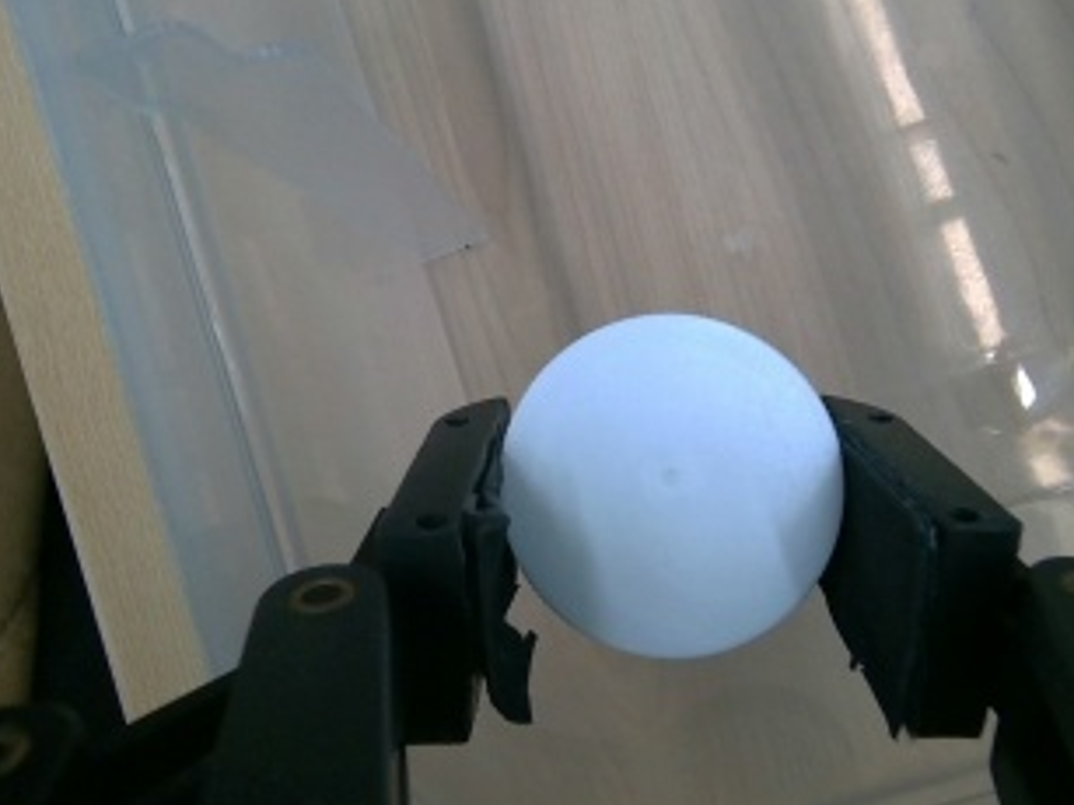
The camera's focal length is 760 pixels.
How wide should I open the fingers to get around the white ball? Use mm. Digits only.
36
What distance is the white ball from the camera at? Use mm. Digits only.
78
